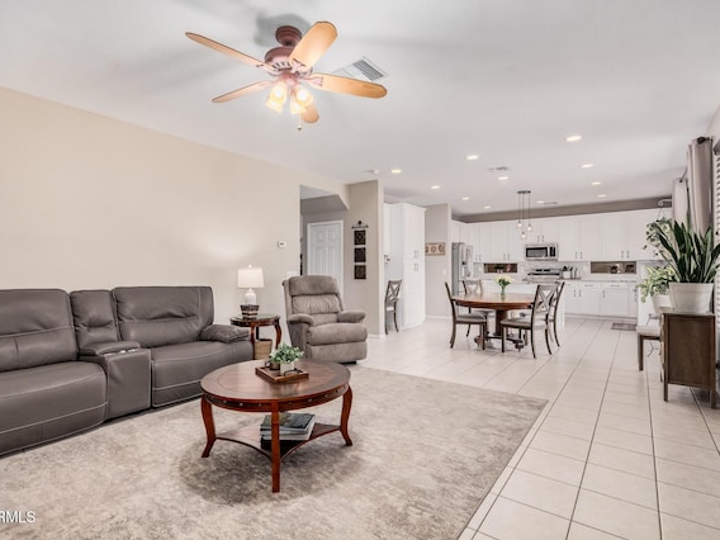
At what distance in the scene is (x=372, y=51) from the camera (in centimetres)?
267

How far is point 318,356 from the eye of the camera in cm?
452

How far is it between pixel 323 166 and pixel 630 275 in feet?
23.9

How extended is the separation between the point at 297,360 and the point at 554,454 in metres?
1.75

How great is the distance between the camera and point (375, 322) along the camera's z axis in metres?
6.75

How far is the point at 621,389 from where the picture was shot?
3885mm

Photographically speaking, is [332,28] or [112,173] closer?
[332,28]

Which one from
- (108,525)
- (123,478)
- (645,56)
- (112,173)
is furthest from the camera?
(112,173)

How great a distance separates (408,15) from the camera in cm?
229

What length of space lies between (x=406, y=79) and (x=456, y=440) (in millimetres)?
2667

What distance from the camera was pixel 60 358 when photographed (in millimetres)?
3065

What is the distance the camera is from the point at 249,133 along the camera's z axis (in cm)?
429

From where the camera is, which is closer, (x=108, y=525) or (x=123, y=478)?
(x=108, y=525)

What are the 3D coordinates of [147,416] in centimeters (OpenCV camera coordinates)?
(-170, 117, 315)

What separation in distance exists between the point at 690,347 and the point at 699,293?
1.51 ft

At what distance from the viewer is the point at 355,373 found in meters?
4.47

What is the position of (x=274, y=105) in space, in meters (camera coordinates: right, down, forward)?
(-0.54, -1.04, 2.50)

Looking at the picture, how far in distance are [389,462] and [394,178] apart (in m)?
4.86

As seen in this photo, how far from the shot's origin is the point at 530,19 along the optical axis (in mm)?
2336

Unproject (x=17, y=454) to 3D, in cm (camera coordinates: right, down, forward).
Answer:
(-217, 117, 247)

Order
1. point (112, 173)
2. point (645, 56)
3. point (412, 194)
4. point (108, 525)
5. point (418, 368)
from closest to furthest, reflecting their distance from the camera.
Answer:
point (108, 525), point (645, 56), point (112, 173), point (418, 368), point (412, 194)

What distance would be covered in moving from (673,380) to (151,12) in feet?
15.3

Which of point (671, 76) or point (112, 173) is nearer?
point (671, 76)
